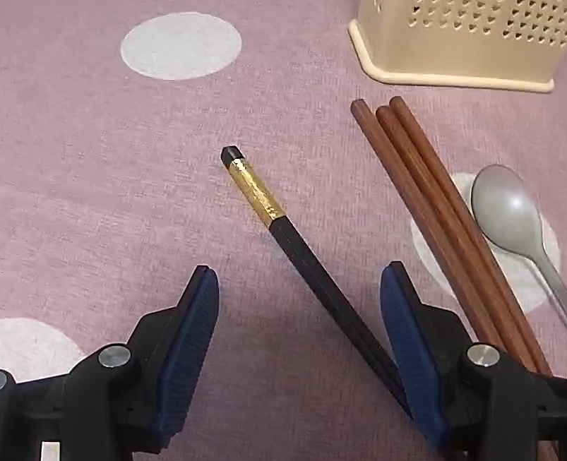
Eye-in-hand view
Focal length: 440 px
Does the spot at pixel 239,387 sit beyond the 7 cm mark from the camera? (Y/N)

Y.

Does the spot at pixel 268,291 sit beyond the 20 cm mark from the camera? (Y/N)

N.

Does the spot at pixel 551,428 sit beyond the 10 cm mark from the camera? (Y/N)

N.

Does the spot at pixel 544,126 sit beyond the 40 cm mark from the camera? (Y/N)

N.

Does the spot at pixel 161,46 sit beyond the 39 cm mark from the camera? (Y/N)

N.

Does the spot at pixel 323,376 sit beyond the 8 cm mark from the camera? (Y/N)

Y.

